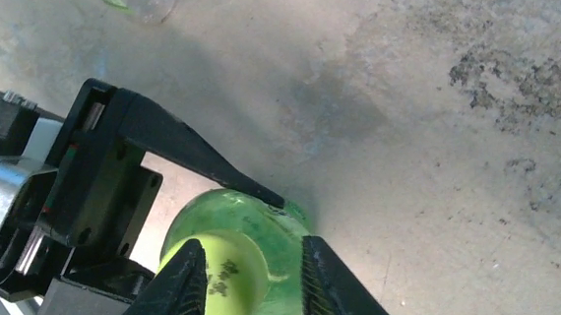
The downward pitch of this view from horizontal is 80°.
